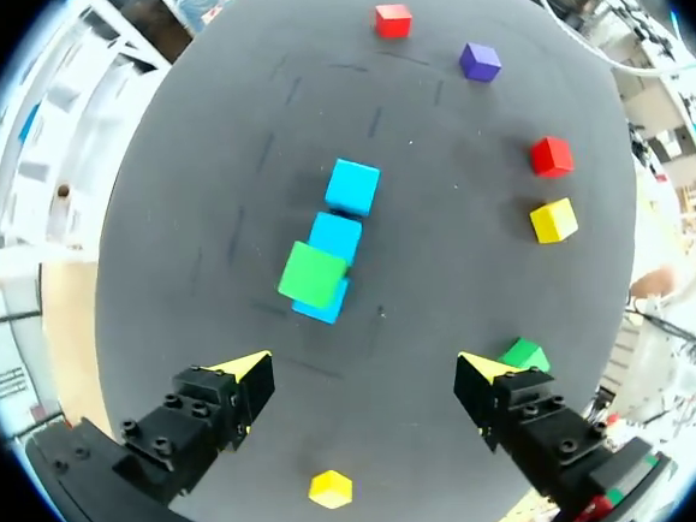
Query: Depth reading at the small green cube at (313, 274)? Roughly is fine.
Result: 135 millimeters
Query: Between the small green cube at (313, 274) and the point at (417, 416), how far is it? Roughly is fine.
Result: 163 millimeters
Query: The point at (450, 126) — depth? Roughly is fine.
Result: 188 millimeters
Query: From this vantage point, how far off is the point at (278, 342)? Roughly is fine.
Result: 195 millimeters
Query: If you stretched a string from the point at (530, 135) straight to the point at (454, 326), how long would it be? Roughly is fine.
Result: 207 millimeters
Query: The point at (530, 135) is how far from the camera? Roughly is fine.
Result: 184 millimeters
